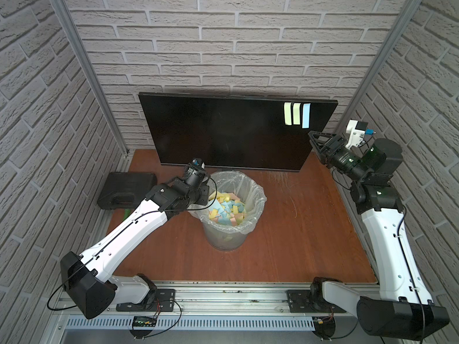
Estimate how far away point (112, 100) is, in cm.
101.3
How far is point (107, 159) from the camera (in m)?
1.08
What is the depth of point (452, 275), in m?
0.60
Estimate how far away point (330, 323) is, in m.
0.72
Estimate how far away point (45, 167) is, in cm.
67.5
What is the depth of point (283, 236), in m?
0.92
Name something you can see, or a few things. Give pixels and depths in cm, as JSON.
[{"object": "yellow-green sticky note", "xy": [296, 107], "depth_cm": 65.1}, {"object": "clear plastic bin liner", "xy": [235, 205], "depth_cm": 90.1}, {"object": "blue sticky note", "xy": [306, 106], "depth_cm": 64.7}, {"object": "grey waste bin", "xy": [226, 240], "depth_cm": 77.1}, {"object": "left small circuit board", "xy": [138, 321], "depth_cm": 73.4}, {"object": "black plastic tool case", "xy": [118, 193], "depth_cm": 96.0}]
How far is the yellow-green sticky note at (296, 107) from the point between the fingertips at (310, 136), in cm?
10.0
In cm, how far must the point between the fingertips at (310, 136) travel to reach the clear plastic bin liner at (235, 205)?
41.2
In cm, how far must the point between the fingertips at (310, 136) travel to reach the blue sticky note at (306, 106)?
9.3
